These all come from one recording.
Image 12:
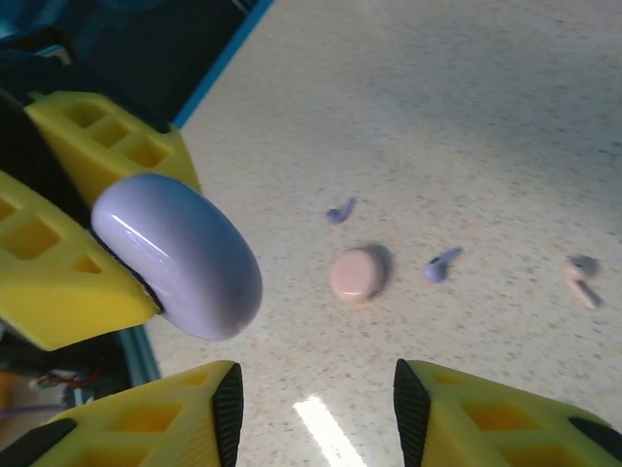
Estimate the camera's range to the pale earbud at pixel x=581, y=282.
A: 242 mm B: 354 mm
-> A: 242 mm
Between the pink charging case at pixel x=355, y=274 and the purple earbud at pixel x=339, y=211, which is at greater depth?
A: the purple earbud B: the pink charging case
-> A: the purple earbud
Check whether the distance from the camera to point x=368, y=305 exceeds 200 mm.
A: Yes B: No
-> A: Yes
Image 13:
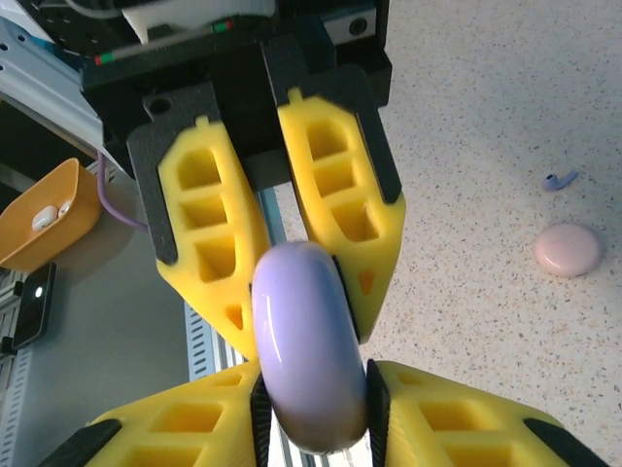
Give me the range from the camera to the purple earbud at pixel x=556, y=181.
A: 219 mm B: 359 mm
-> B: 359 mm
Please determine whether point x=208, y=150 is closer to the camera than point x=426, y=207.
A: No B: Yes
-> B: Yes
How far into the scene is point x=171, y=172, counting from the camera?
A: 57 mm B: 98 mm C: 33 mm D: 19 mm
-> B: 98 mm
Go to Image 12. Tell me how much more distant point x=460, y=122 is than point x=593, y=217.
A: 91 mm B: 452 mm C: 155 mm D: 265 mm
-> A: 91 mm
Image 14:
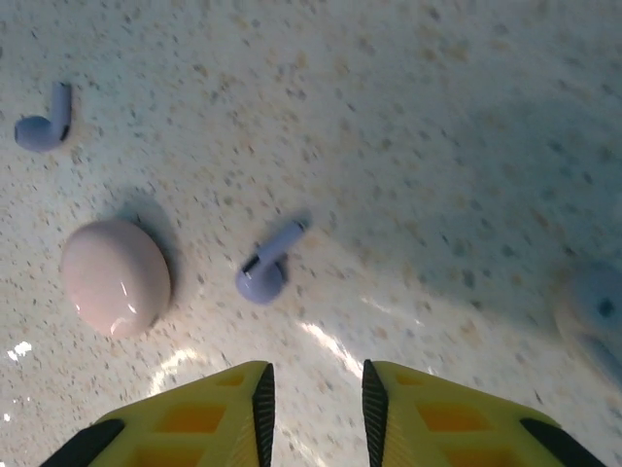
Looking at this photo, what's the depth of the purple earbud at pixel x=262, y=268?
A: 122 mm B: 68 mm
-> A: 122 mm
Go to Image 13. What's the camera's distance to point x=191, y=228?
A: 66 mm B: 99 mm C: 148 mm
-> B: 99 mm
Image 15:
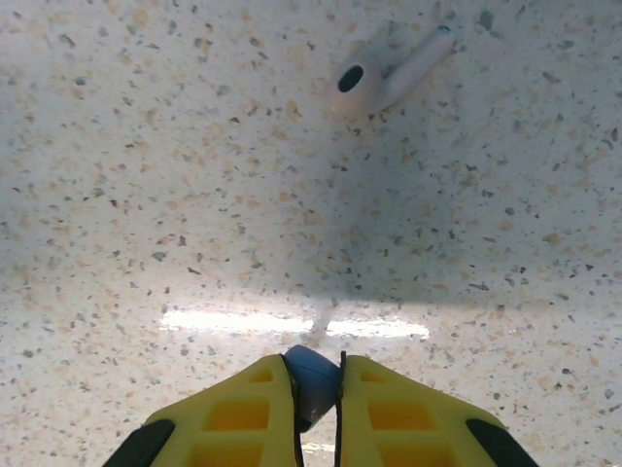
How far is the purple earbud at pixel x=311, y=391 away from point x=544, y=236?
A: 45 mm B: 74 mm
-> B: 74 mm
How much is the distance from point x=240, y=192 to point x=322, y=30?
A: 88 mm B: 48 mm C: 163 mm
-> B: 48 mm
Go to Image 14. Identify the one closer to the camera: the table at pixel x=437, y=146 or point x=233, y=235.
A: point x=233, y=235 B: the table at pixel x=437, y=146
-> B: the table at pixel x=437, y=146
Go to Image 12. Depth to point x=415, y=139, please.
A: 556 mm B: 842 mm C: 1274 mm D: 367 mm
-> D: 367 mm
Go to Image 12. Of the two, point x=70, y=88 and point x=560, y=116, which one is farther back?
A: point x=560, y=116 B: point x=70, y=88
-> A: point x=560, y=116
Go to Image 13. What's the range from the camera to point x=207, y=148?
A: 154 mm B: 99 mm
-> B: 99 mm
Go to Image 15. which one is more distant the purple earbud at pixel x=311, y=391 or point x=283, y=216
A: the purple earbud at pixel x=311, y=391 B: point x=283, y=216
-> B: point x=283, y=216
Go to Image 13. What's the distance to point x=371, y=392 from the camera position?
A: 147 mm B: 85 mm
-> B: 85 mm
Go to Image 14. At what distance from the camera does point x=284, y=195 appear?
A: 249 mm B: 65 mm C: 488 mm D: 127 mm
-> D: 127 mm
